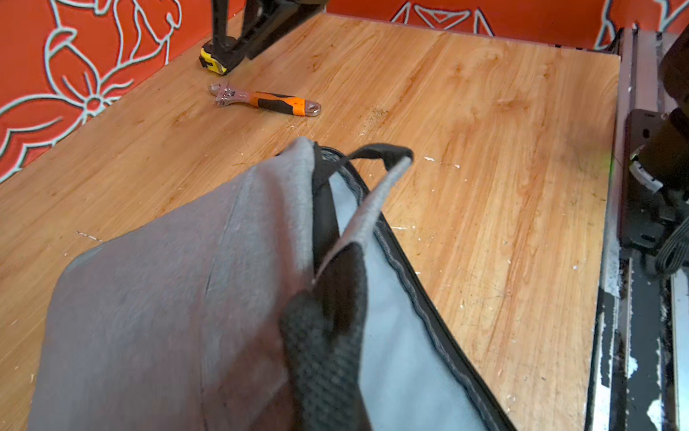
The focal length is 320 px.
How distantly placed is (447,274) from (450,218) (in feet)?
0.205

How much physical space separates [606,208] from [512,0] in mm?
417

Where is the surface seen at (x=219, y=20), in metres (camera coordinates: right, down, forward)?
(-0.096, -0.140, 0.238)

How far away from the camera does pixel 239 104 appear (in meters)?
0.502

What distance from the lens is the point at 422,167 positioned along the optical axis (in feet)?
1.292

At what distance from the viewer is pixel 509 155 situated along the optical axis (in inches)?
15.47

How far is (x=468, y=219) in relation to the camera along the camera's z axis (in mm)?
346

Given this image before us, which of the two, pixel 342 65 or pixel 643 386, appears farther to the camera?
pixel 342 65

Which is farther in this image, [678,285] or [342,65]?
[342,65]

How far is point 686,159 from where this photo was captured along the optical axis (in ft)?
1.009

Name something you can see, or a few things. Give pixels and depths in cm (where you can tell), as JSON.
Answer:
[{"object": "yellow tape measure", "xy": [210, 60]}, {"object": "orange-handled wrench", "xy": [265, 101], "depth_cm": 47.8}]

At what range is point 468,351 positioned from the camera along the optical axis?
274 mm

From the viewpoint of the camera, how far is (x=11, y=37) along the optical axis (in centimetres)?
42.0

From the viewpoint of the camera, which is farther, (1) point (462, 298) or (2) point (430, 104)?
(2) point (430, 104)

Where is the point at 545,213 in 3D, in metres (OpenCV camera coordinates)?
(0.204, -0.003, 0.344)

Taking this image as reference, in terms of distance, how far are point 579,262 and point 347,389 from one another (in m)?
0.309

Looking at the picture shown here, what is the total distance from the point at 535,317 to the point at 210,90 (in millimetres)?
532

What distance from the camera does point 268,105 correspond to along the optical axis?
1.566 feet
